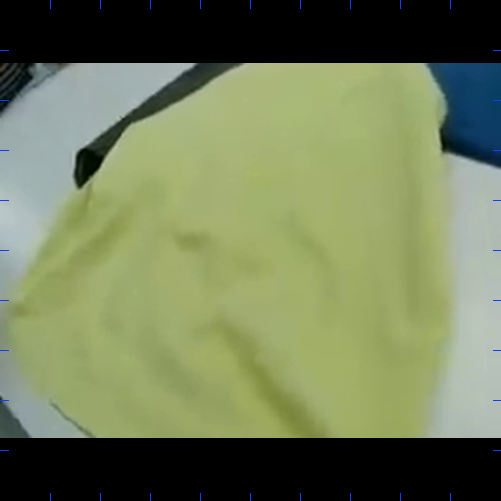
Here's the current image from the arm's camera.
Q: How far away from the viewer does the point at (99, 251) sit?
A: ~11.8 inches
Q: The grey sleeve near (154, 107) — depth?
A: ~16.2 inches
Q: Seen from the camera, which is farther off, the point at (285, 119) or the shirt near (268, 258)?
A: the point at (285, 119)
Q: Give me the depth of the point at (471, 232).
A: ~6.4 inches
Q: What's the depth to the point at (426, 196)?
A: ~7.1 inches
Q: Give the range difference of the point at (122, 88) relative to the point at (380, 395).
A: ~17.4 inches
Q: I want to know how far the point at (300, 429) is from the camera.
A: ~6.0 inches
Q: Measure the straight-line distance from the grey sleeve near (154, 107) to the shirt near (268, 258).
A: ~11.1 inches
